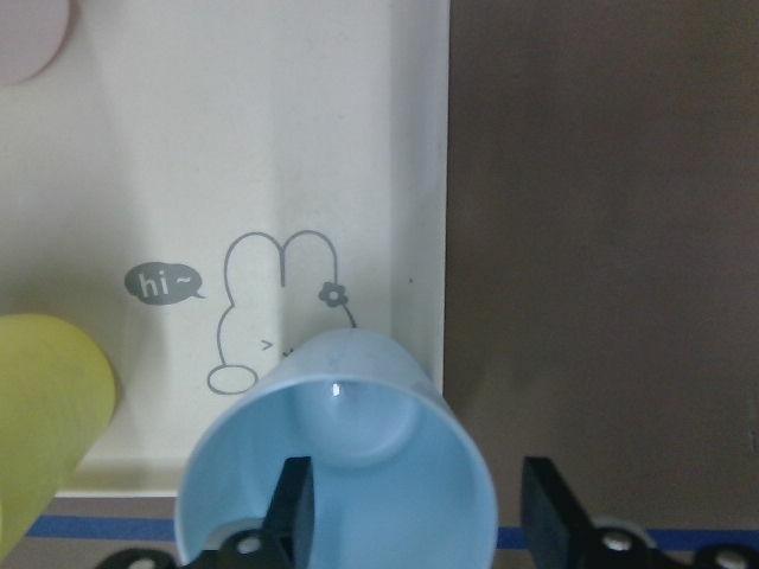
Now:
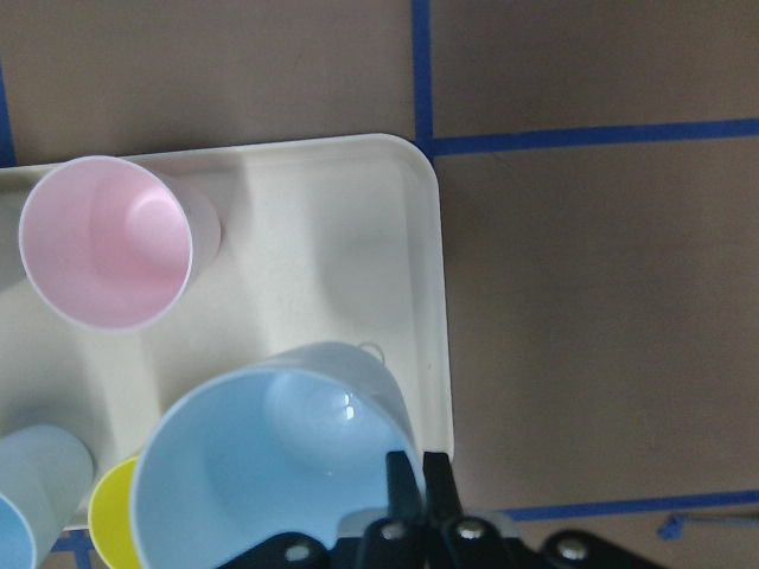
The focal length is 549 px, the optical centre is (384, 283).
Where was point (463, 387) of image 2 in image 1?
[484, 315]
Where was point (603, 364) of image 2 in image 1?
[725, 303]
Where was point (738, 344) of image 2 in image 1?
out of view
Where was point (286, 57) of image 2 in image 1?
out of view
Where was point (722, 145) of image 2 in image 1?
out of view
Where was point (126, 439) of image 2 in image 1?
out of view
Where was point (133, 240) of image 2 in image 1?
out of view
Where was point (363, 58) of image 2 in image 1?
out of view
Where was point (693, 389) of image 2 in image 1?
out of view
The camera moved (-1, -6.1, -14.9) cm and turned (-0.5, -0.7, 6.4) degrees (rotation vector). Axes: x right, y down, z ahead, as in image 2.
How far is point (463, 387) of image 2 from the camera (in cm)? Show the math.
Match in image 1: (484, 315)
Lens distortion: small
With the camera's turn undone = (484, 315) rotated by (0.5, 0.7, -6.4) degrees = (494, 299)
Disparity in y = 299 - 387 = -88 px
Pixels from centre = 299 - 283 = 16 px
Depth = (focal length × move down - pixels from centre × move ahead) / disparity = (549 × (-6.1) - 16 × (-14.9)) / (-88) = (-3348.9 - (-238.4)) / (-88) = -3110.5 / (-88) = 35.3 cm
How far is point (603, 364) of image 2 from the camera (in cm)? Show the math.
Match in image 1: (725, 303)
Lens distortion: small
With the camera's turn undone = (725, 303) rotated by (0.5, 0.7, -6.4) degrees = (734, 260)
Disparity in x = 734 - 603 = 131 px
Pixels from centre = 734 - 384 = 350 px
Depth = (focal length × move right - pixels from centre × move ahead) / disparity = (549 × (-1) - 350 × (-14.9)) / 131 = (-549 - (-5215)) / 131 = 4666 / 131 = 35.6 cm
